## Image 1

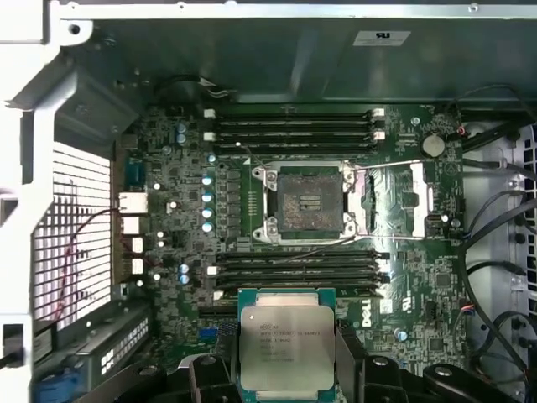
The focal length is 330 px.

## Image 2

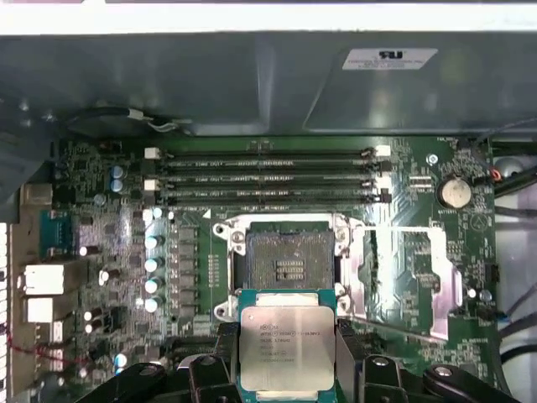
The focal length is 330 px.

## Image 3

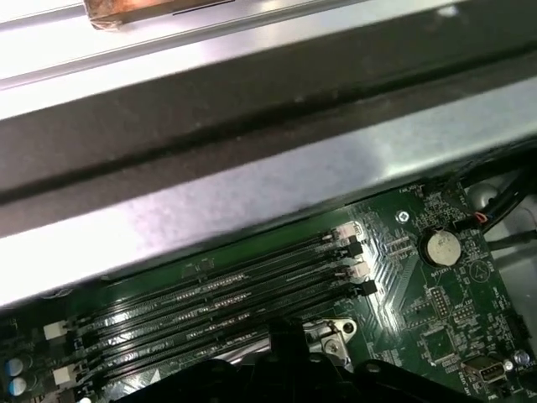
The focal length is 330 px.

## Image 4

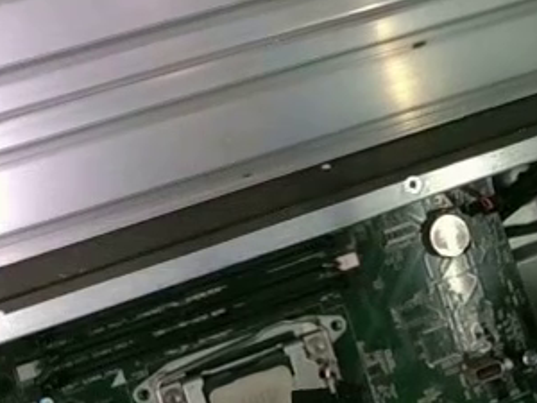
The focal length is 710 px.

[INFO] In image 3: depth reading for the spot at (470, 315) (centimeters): 19
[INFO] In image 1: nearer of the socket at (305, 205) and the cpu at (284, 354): cpu
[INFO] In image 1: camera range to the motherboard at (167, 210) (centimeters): 29
